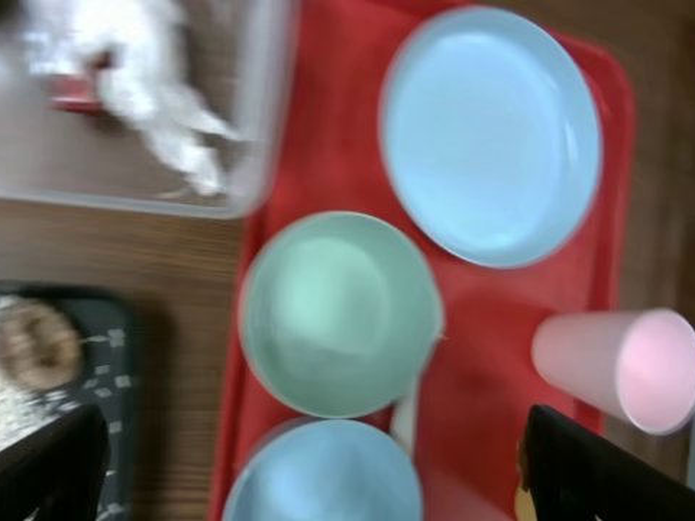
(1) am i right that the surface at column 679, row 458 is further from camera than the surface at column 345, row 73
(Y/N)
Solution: Y
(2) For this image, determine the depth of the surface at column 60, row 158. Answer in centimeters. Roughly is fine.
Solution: about 26 cm
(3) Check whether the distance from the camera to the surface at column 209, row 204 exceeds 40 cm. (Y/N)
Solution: N
